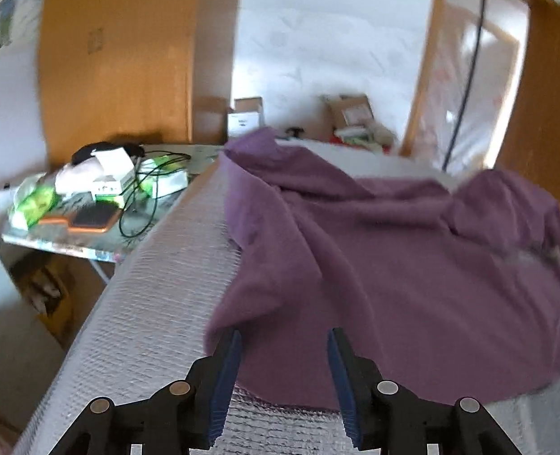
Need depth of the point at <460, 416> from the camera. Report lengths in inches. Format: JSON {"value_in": 2.0}
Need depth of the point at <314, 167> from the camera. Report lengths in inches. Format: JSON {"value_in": 13.1}
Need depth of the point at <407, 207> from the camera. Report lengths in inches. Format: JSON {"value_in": 11.7}
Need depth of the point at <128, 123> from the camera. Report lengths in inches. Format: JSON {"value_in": 35.5}
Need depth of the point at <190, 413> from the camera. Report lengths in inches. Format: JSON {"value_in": 2.5}
